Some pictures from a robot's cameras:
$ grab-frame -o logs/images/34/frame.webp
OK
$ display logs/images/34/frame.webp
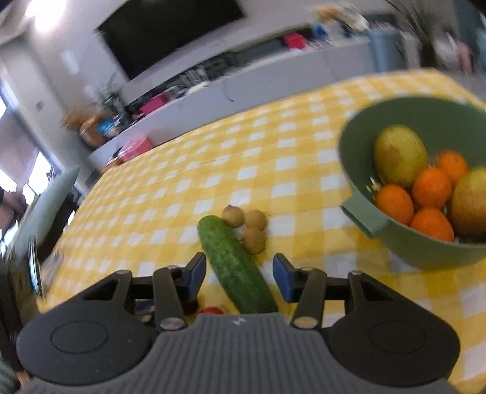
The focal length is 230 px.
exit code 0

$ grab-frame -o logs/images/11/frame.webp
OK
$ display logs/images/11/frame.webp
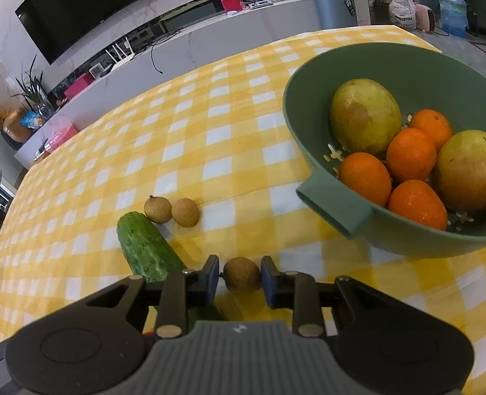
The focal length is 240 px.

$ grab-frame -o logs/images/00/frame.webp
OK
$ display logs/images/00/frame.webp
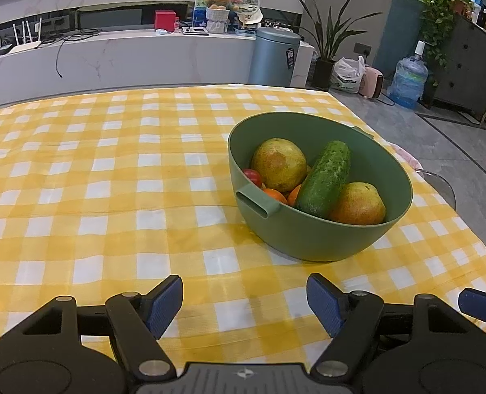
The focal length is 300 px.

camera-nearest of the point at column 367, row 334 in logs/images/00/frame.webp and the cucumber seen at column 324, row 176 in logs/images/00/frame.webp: point at column 367, row 334 in logs/images/00/frame.webp
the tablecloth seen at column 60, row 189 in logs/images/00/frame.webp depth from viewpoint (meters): 0.3
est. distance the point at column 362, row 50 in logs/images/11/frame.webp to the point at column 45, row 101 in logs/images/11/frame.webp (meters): 2.3
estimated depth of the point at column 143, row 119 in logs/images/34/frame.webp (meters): 1.8
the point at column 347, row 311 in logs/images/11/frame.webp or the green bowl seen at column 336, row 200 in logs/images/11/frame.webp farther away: green bowl seen at column 336, row 200 in logs/images/11/frame.webp
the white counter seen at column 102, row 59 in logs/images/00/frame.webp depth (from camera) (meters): 1.4
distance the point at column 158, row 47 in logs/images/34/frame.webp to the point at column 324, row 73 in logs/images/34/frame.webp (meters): 1.3
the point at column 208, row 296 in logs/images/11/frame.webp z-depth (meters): 0.1
